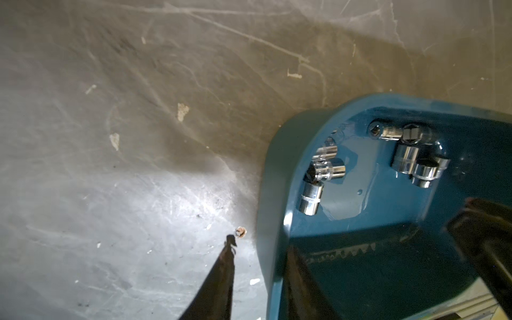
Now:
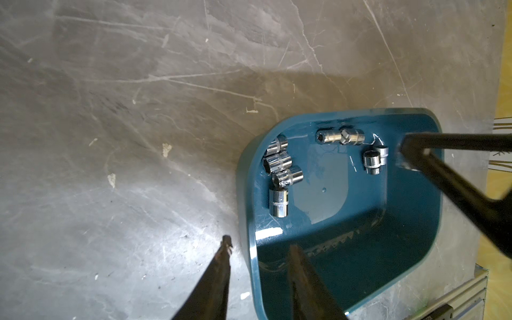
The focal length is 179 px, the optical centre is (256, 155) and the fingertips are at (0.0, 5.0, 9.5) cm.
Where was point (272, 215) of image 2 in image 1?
[298, 209]
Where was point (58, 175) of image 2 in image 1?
[50, 126]
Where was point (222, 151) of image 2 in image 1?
[250, 123]
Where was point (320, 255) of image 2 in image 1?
[336, 260]
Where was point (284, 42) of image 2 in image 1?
out of view
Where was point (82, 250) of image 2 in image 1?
[82, 216]
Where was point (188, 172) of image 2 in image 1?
[207, 143]
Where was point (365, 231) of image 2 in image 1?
[390, 245]
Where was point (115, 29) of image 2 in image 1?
out of view
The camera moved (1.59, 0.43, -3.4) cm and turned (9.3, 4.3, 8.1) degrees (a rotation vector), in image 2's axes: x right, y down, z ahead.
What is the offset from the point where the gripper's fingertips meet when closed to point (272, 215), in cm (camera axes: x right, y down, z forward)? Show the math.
In image 1: (298, 209)
Lens distortion: small
With the camera's turn undone = (298, 209) rotated by (-9.3, -4.3, -8.1) degrees = (296, 235)
Shift in x = 296 − 272 = 24 px
Pixels from centre = 296 − 256 = 40 px
Depth = (focal length × move right − pixels from centre × move ahead) ÷ shift = (179 × 1.59 − 40 × (-3.4)) ÷ 24 = (284.61 − (-136)) ÷ 24 = 420.61 ÷ 24 = 17.5 cm
Right of the camera ≈ 1.6 cm
Down from the camera ≈ 5.5 cm
From the fingertips = (right, down, depth) − fingertips = (1.6, 5.5, 17.5) − (0.0, 5.0, 9.5) = (1.6, 0.5, 8.0) cm
Between the fingers? no
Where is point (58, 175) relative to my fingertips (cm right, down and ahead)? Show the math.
In image 1: (50, 126)
Lens distortion: small
With the camera's turn undone = (50, 126) rotated by (-9.3, -4.3, -8.1) degrees = (16, 187)
Shift in x = 16 − 58 = -42 px
Pixels from centre = 16 − 256 = -240 px
Depth = (focal length × move right − pixels from centre × move ahead) ÷ shift = (179 × 1.59 − (-240) × (-3.4)) ÷ (-42) = (284.61 − 816) ÷ (-42) = -531.39 ÷ (-42) = 12.7 cm
Right of the camera = (x − centre x) × depth ÷ focal length = (58 − 256) × 12.7 ÷ 179 = -14.0 cm
Down from the camera = (y − centre y) × depth ÷ focal length = (175 − 155) × 12.7 ÷ 179 = 1.4 cm
From the fingertips = (right, down, depth) − fingertips = (-14.0, 1.4, 12.7) − (0.0, 5.0, 9.5) = (-14.0, -3.6, 3.2) cm
Between the fingers? no
